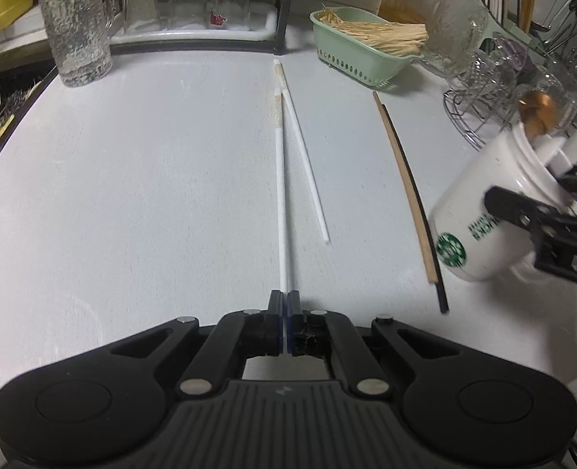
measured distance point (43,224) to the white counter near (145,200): 97 millimeters
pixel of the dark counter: can't see any dark counter
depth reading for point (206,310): 189 millimeters
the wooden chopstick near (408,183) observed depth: 268 millimeters
